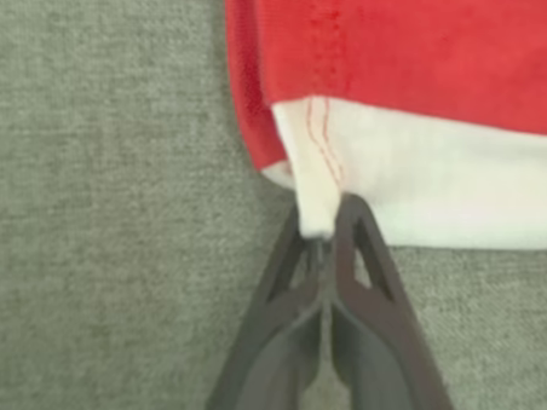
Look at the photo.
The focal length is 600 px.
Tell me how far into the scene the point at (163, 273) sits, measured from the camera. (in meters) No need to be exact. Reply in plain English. The estimated depth of the point at (163, 273) from the camera is 0.09 m.
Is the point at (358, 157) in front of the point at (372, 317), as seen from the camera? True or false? false
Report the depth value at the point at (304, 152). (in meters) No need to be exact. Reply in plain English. The point at (304, 152) appears at a camera distance of 0.09 m.
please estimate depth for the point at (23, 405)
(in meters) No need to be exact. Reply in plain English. Measured from the camera, the point at (23, 405) is 0.09 m away.
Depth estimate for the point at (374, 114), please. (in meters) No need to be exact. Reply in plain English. In camera coordinates, the point at (374, 114) has a depth of 0.10 m.
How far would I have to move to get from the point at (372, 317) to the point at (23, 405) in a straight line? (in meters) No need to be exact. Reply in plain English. The vector from the point at (372, 317) to the point at (23, 405) has a length of 0.05 m.
